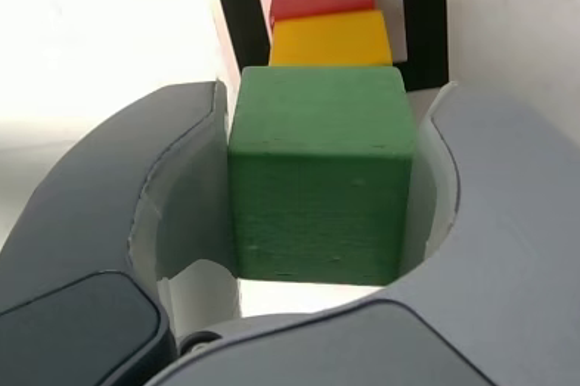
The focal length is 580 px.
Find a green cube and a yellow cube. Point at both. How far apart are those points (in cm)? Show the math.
Green cube: pixel (297, 199), depth ≈ 11.5 cm
Yellow cube: pixel (347, 37), depth ≈ 20.1 cm
Gap in the image plane ≈ 5.6 cm
Depth gap = 20.1 - 11.5 = 8.6 cm
Straight-line distance = √(gap in the image plane² + depth gap²) = √(5.6² + 8.6²) = 10.3 cm
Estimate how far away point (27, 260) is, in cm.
7.8
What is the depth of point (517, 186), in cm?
7.5
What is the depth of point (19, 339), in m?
0.068
